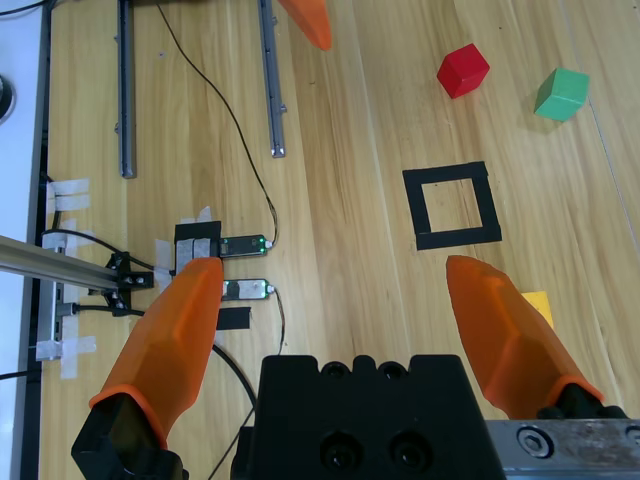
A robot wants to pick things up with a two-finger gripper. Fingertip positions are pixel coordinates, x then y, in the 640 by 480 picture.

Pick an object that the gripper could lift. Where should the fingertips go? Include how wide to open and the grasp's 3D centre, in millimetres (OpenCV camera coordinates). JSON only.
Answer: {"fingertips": [[443, 53], [480, 99]], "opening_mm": 79, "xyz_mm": [181, -220, 497]}

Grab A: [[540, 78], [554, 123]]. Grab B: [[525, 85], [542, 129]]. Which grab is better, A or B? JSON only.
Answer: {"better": "A", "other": "slips"}

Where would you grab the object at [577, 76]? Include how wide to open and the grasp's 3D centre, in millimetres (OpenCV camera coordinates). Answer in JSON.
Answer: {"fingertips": [[534, 76], [564, 129]], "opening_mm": 78, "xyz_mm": [288, -183, 488]}

